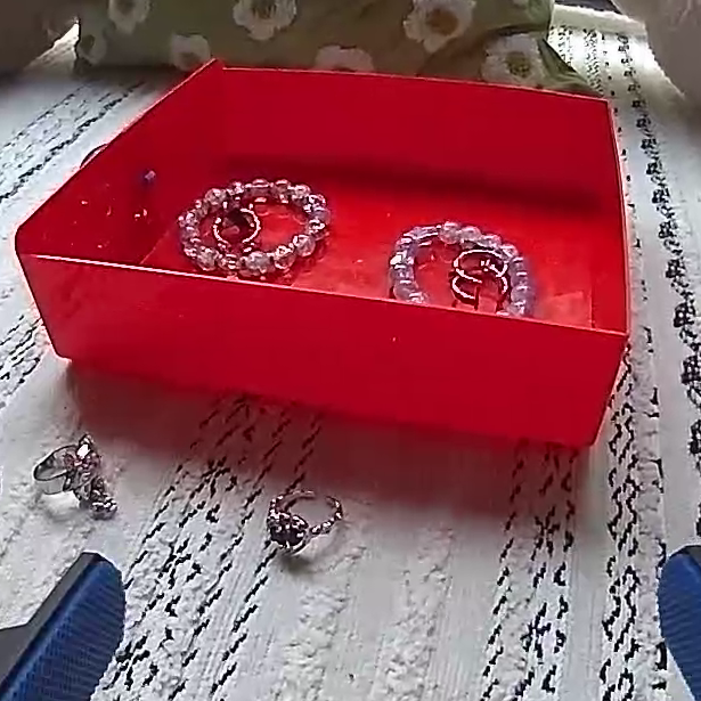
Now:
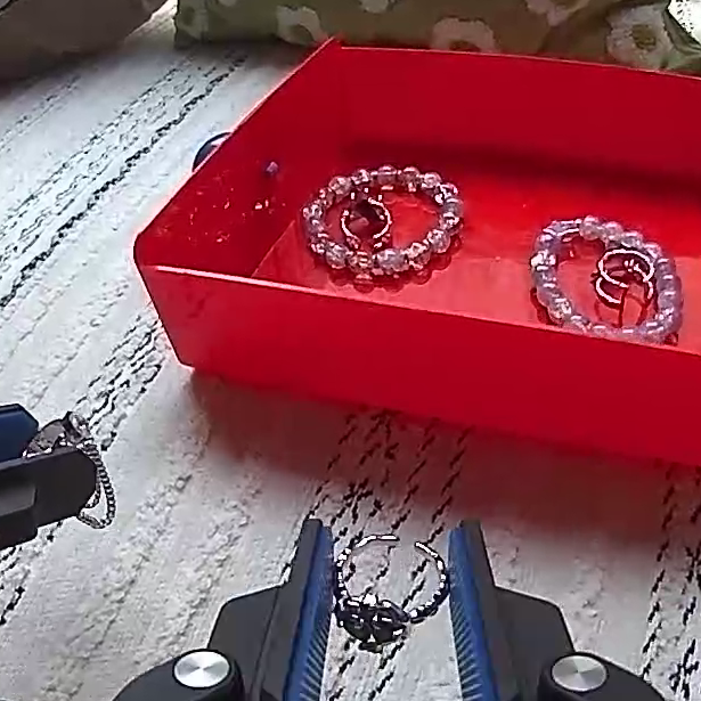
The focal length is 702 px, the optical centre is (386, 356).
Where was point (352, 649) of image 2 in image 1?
[207, 612]
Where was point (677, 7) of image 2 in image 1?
[558, 39]
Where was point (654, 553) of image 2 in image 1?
[503, 522]
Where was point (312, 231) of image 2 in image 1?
[186, 237]
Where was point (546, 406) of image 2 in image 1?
[392, 382]
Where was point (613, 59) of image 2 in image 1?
[481, 80]
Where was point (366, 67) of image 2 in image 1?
[246, 87]
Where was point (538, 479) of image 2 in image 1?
[389, 455]
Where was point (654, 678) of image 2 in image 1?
[505, 638]
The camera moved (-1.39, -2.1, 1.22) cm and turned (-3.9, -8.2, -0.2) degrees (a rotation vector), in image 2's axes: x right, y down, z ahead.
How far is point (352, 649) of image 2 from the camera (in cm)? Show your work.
In image 1: (207, 612)
Lens distortion: too large to triangulate
Depth by eye ≈ 17.6 cm
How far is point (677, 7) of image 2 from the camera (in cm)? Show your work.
In image 1: (558, 39)
Lens distortion: too large to triangulate
Depth by eye ≈ 48.0 cm
